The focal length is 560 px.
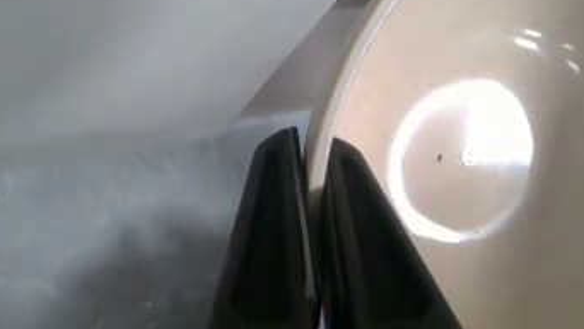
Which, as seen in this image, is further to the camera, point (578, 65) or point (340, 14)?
point (340, 14)

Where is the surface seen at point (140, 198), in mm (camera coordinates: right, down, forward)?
(-219, 50, 796)

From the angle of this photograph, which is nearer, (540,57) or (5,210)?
(540,57)

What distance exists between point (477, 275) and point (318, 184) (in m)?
0.108

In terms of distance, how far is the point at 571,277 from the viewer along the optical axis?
186 millimetres

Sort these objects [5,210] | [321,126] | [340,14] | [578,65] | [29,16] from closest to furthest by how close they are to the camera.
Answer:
1. [321,126]
2. [578,65]
3. [29,16]
4. [340,14]
5. [5,210]

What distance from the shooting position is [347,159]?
0.368 feet

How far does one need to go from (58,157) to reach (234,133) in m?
0.290

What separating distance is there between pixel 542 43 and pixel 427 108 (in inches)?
1.53

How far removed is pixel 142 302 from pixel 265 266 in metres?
0.739

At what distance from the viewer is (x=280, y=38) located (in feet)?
1.459

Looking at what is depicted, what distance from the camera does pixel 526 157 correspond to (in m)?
0.194

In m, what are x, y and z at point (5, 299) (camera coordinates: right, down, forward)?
(-0.375, 0.177, 0.708)

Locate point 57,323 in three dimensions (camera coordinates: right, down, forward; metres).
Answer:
(-0.315, 0.213, 0.727)

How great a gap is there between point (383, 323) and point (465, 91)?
4.77 inches

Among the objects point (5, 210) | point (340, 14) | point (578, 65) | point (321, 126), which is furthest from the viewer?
point (5, 210)

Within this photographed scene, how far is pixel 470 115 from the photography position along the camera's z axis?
18.7 cm

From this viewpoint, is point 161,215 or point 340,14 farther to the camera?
point 161,215

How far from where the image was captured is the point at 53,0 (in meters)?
0.282

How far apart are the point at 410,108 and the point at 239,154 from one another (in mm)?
699

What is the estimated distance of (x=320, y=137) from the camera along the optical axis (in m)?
0.109

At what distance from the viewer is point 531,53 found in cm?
17.8

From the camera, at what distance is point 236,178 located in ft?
2.818
